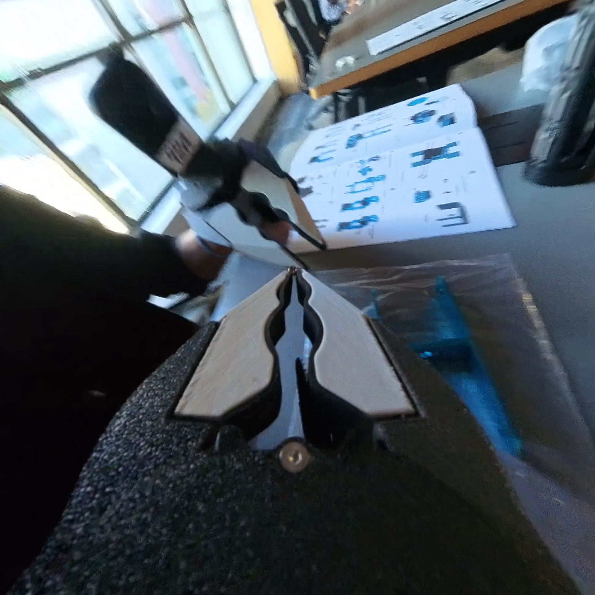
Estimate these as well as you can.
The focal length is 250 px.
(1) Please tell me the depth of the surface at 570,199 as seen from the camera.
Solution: It's about 9 in away.
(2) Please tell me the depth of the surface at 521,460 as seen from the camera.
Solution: It's about 6 in away.
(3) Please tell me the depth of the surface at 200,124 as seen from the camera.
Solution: It's about 107 in away.
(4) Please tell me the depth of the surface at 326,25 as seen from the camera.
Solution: It's about 110 in away.
